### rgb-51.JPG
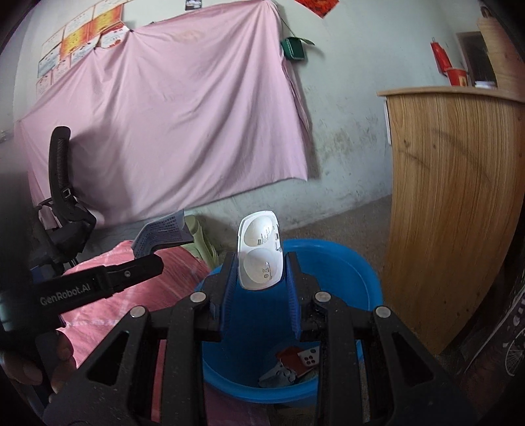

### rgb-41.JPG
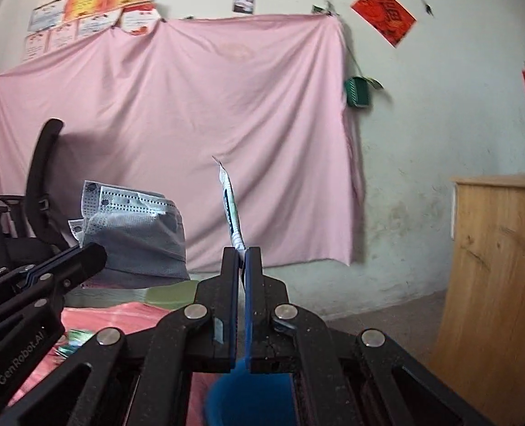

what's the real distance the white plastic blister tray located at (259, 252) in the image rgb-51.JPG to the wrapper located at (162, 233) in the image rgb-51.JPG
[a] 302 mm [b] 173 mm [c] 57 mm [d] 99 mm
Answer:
[d]
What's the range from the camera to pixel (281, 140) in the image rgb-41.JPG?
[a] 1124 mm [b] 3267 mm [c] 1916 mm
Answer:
[a]
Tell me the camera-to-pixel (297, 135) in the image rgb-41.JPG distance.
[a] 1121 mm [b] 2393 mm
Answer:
[a]
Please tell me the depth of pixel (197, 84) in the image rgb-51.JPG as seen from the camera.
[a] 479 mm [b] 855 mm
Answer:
[b]
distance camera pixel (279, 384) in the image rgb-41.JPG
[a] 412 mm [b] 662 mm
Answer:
[a]
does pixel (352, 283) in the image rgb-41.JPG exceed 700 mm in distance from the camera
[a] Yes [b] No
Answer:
[a]
